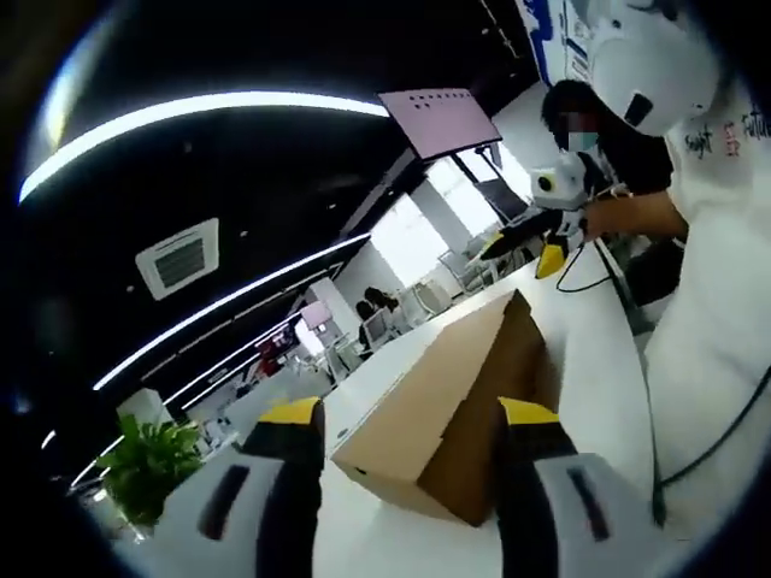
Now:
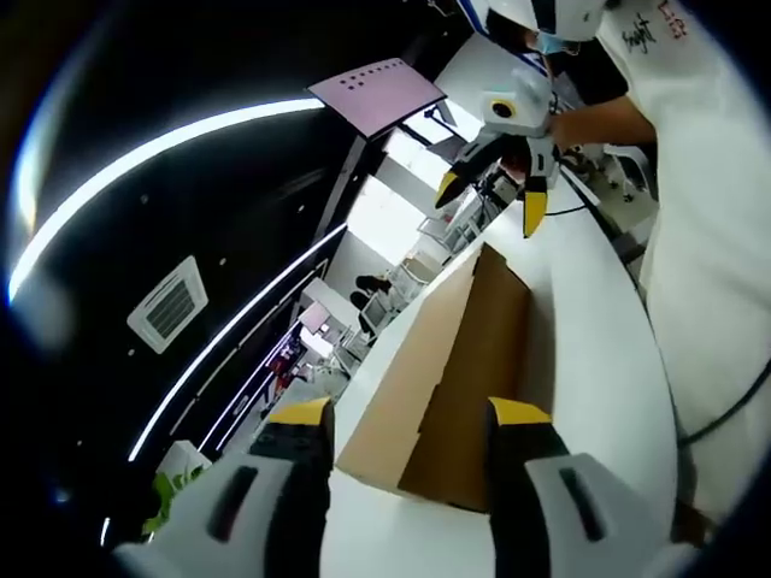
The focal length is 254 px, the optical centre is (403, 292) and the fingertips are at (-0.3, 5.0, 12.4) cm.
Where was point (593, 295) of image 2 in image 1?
[601, 358]
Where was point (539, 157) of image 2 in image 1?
[567, 223]
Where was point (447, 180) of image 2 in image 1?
[496, 236]
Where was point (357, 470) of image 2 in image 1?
[360, 465]
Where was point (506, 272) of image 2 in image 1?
[528, 321]
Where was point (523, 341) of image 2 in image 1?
[530, 386]
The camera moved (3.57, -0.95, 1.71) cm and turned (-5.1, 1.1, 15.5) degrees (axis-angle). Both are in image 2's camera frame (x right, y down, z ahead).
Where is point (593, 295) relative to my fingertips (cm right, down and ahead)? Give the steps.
In image 1: (601, 358)
Lens distortion: too large to triangulate
Estimated depth ≈ 20.6 cm
Right of the camera ≈ 19.3 cm
Down from the camera ≈ 0.3 cm
From the fingertips = (right, down, depth) - fingertips = (19.3, 0.3, 20.6) - (-0.3, 5.0, 12.4) = (19.6, -4.7, 8.2) cm
Would the fingertips close on that exact spot? no
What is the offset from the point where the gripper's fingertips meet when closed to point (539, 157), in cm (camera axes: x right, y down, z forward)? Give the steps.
In image 1: (567, 223)
Lens distortion: too large to triangulate
Estimated depth ≈ 22.2 cm
Right of the camera ≈ 14.9 cm
Down from the camera ≈ -15.0 cm
From the fingertips = (right, down, depth) - fingertips = (14.9, -15.0, 22.2) - (-0.3, 5.0, 12.4) = (15.2, -20.0, 9.8) cm
Would the fingertips close on that exact spot? no
